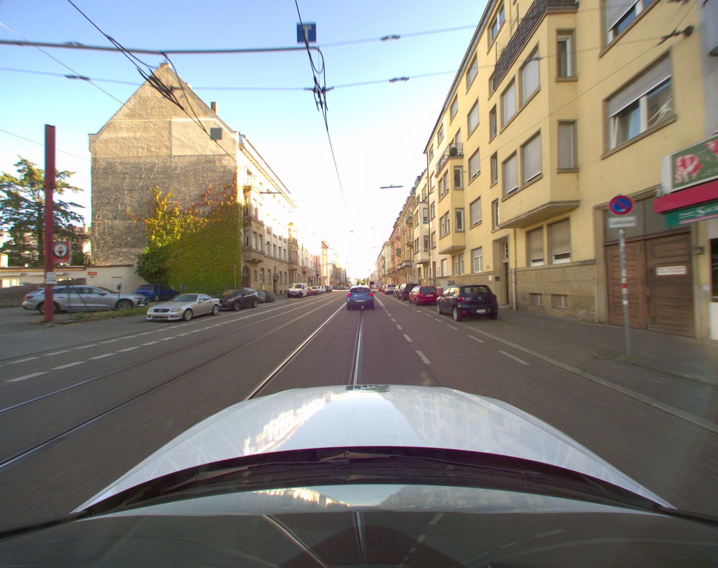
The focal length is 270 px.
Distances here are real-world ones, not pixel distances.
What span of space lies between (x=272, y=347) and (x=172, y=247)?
86.6 feet

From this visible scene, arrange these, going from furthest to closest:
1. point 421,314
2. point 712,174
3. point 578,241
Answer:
point 421,314
point 578,241
point 712,174

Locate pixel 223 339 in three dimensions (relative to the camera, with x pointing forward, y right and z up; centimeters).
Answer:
(796, -417, -168)

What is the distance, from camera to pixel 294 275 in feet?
156

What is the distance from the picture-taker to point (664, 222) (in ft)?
18.8

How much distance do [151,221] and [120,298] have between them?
15120mm

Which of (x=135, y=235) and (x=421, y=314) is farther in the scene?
(x=135, y=235)

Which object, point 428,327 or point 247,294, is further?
point 247,294

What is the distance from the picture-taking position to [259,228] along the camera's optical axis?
29.9 meters

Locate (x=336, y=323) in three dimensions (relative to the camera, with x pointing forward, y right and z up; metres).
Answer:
(10.78, -1.09, -1.62)

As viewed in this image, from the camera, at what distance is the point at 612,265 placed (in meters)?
8.40

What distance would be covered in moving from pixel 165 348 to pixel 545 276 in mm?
13558

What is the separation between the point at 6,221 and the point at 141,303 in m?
39.4

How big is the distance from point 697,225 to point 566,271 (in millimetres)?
3978

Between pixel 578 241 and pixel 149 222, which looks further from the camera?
pixel 149 222

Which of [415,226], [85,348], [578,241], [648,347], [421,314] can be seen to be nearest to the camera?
[648,347]

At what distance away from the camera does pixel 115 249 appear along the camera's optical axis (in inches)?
1051

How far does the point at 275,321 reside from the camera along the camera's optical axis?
11578 millimetres

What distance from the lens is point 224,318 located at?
14.0 metres

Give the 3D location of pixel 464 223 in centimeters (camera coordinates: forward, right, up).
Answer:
(2000, 745, 429)

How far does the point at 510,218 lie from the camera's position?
39.4 feet

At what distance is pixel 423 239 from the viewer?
31149 mm

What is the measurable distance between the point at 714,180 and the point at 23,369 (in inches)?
550
